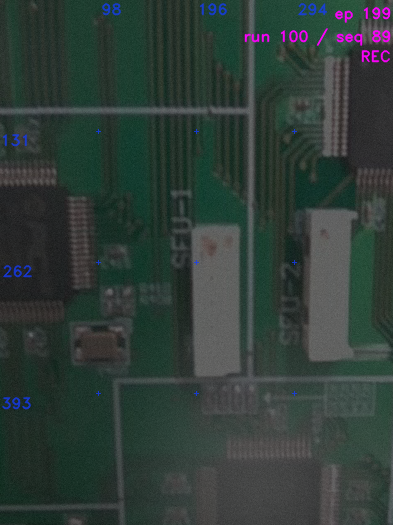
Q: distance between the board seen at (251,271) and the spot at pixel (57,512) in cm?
about 2.9 cm

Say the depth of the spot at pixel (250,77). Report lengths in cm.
about 5.5 cm

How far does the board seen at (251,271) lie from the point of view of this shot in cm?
about 5.7 cm

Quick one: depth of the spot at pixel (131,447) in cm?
about 5.9 cm

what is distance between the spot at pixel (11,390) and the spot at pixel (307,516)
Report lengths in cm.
about 3.0 cm

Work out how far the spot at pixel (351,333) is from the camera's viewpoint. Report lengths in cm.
about 5.7 cm

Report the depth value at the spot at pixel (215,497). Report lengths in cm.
about 5.9 cm

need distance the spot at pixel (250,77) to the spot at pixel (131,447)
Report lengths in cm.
about 3.4 cm

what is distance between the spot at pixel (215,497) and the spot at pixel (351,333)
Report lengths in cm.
about 2.0 cm

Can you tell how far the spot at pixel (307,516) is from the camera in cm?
about 5.8 cm

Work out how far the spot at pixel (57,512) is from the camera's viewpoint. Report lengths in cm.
about 6.0 cm

